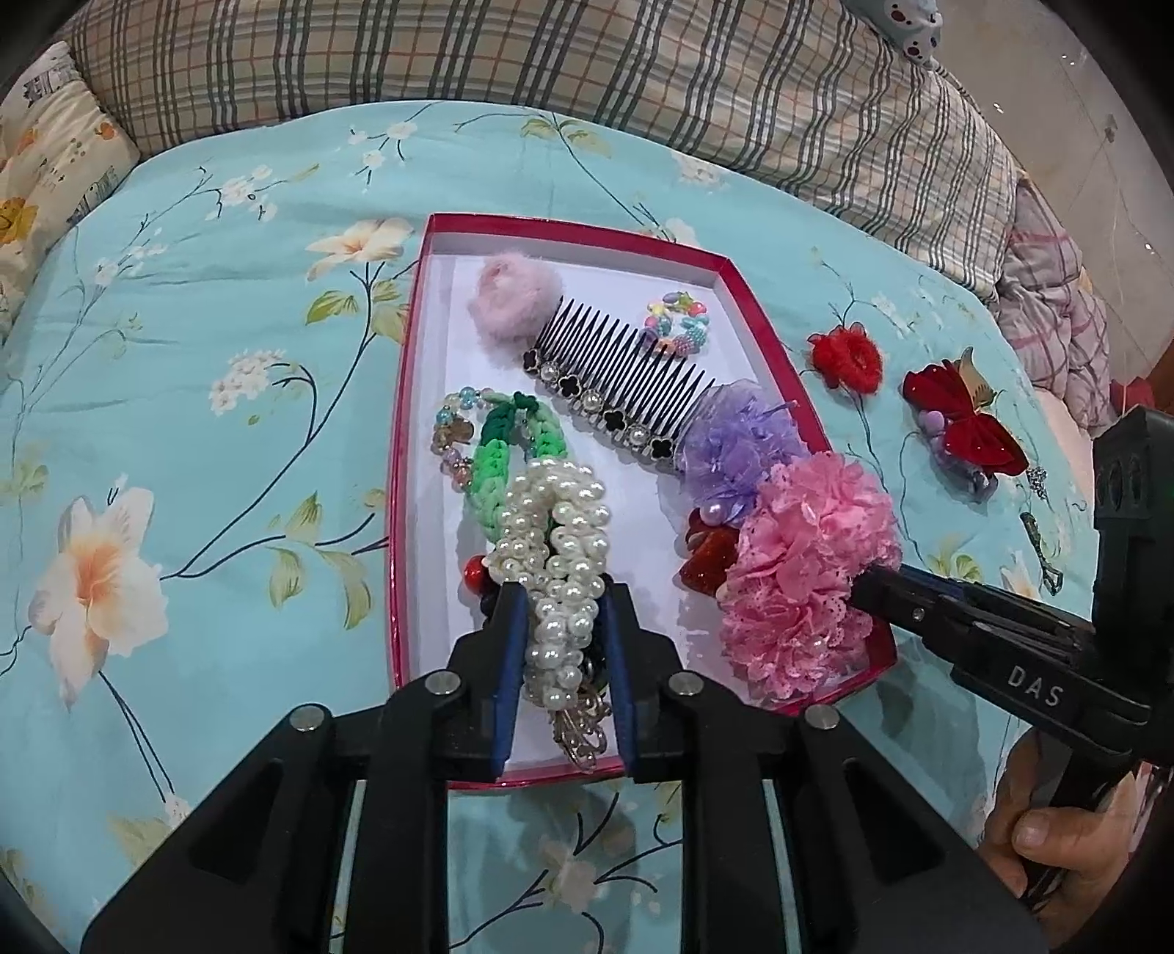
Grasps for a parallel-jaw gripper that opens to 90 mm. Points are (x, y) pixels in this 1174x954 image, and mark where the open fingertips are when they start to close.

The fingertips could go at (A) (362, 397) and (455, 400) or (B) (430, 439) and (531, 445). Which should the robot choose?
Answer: A

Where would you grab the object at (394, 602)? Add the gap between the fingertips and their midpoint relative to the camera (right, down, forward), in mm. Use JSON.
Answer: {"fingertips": [[373, 437], [437, 435]], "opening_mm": 27, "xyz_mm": [-67, -18, 180]}

